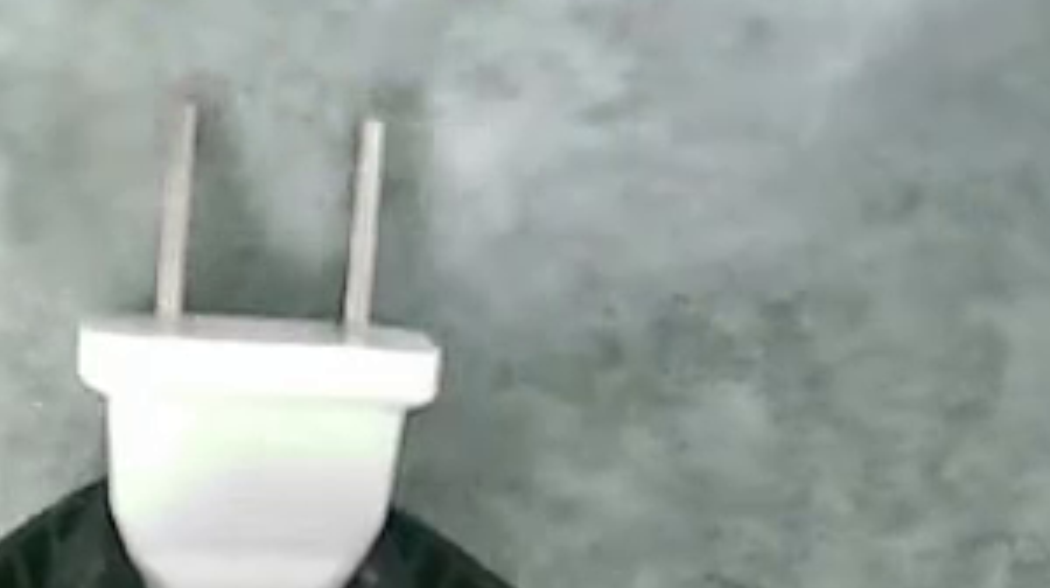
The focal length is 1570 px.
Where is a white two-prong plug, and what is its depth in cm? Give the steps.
Pixel: (253, 432)
Opposite edges: (107, 437), (383, 526)
Size in pixels = √((383 - 107)² + (526 - 437)²) = 290 px
Actual size ≈ 2.0 cm
Distance from the camera = focal length · actual size / size in pixels = 1570 · 2.0 / 290 = 10.8 cm
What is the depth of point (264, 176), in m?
0.11
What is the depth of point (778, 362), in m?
0.12
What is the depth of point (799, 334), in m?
0.12
